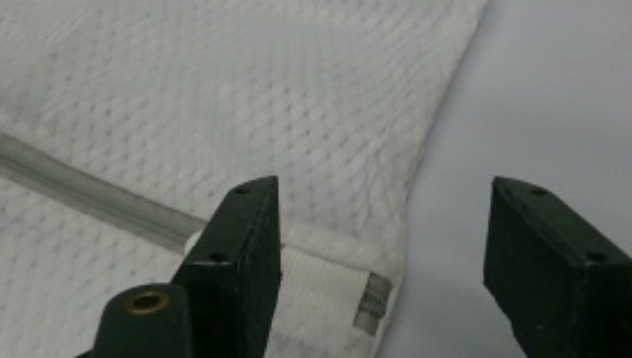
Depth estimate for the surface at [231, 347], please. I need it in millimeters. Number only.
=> 68
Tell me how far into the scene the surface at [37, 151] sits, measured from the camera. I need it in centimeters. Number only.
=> 17.5
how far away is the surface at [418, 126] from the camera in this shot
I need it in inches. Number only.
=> 6.4
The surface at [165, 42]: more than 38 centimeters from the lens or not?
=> nope
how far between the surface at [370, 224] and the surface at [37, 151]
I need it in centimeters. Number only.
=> 11.8
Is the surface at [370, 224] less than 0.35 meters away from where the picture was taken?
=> yep
